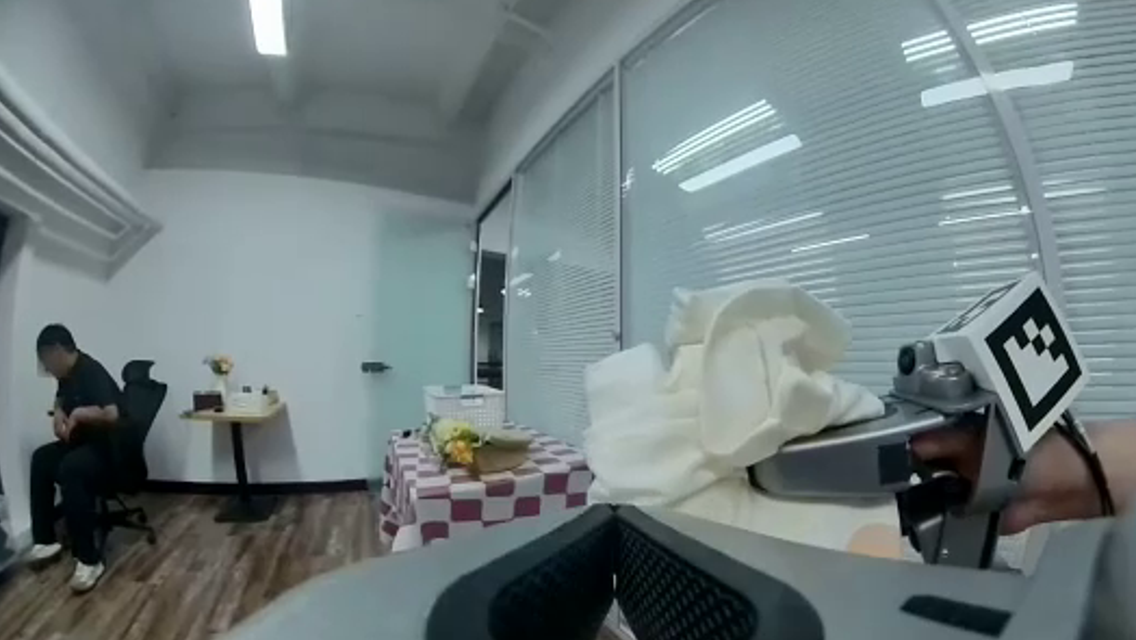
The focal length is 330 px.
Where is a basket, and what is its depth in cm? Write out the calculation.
Position in the image: (462, 408)
Edge pixels: (426, 407), (504, 407)
Size in pixels = 504 - 426 = 78 px
Real size: about 27.2 cm
Distance from the camera = focal length * real size / size in pixels = 330 * 27.2 / 78 = 115.1 cm
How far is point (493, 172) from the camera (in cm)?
240.4
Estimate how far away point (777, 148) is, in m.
0.70
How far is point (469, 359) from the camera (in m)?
2.73
